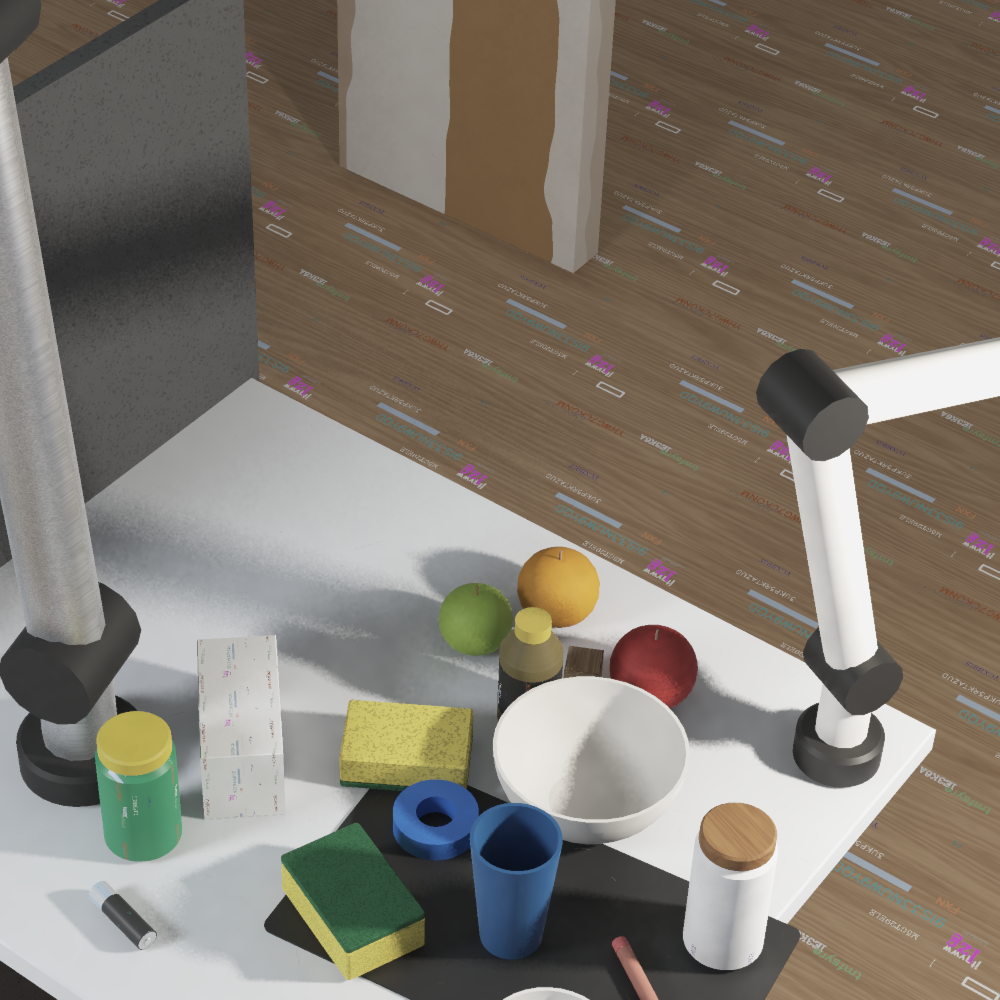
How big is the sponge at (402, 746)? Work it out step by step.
True size: about 10.5 cm
Edge pixels: (342, 742), (470, 752)
Size in the image = sqrt((470 - 342)^2 + (752 - 742)^2) = 128 px
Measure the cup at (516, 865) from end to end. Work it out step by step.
True size: about 12.5 cm
Edge pixels: (516, 803), (516, 958)
Size in the image = 958 - 803 = 155 px
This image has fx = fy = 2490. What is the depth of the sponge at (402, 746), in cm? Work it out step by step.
Depth = focal length * true size / size in the image = 2490 * 10.5 / 128 = 204.3 cm
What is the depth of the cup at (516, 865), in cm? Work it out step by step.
Depth = focal length * true size / size in the image = 2490 * 12.5 / 155 = 200.8 cm
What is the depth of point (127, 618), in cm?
196.9
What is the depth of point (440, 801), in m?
2.013
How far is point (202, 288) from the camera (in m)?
2.299
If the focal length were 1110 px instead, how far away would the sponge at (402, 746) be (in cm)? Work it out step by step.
Depth = focal length * true size / size in the image = 1110 * 10.5 / 128 = 91.1 cm
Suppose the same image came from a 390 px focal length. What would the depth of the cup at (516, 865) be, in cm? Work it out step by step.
Depth = focal length * true size / size in the image = 390 * 12.5 / 155 = 31.5 cm
